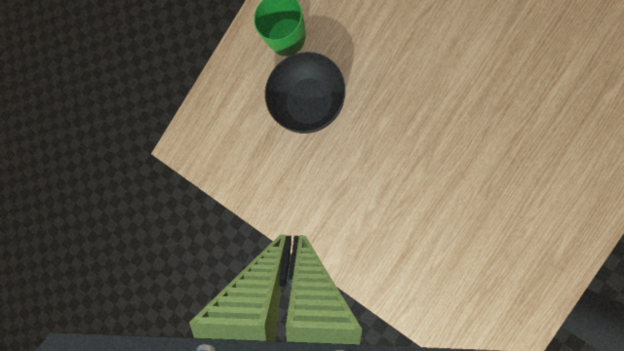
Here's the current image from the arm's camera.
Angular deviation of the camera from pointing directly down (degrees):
10
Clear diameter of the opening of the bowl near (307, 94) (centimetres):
11
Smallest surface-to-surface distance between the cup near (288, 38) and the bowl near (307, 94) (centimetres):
2
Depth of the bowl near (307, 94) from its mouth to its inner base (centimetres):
4
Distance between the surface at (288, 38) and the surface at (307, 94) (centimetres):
8
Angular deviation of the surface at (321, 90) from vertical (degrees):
90
